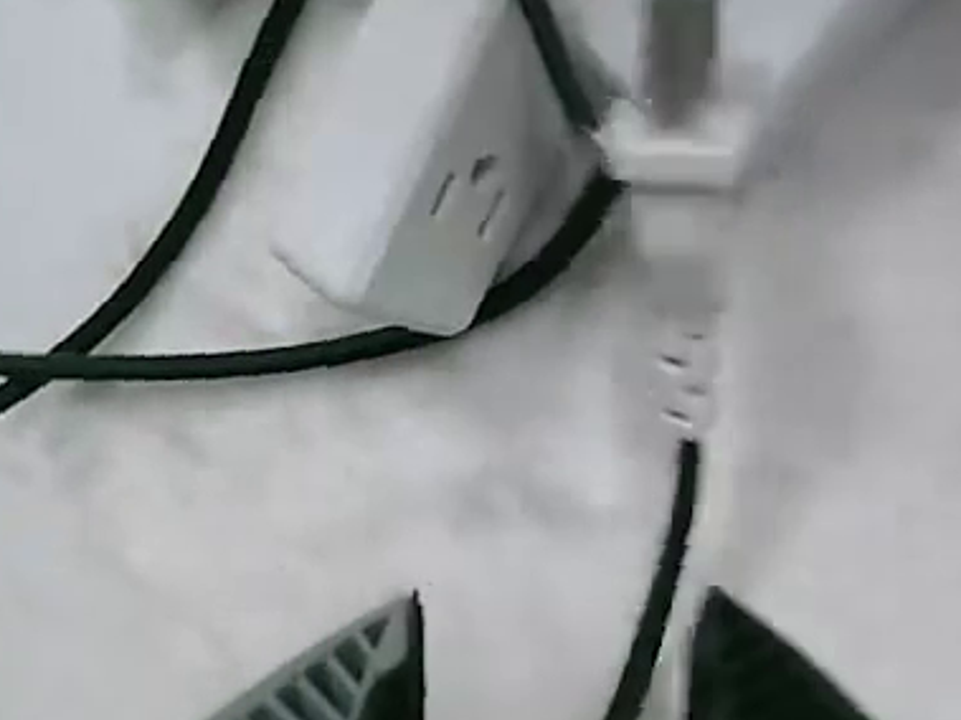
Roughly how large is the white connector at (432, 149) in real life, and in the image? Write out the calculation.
Physical size ≈ 4.5 cm
Edges: (349, 307), (511, 0)
Size in pixels = √((511 − 349)² + (307 − 0)²) = 347 px
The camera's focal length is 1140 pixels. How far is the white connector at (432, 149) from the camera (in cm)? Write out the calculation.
Depth = focal length × physical size / size in pixels = 1140 × 4.5 / 347 = 14.8 cm
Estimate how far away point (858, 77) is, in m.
0.153
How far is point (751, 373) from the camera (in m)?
0.163
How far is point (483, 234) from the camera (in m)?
0.166
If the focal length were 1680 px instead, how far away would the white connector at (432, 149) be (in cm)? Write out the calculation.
Depth = focal length × physical size / size in pixels = 1680 × 4.5 / 347 = 21.8 cm
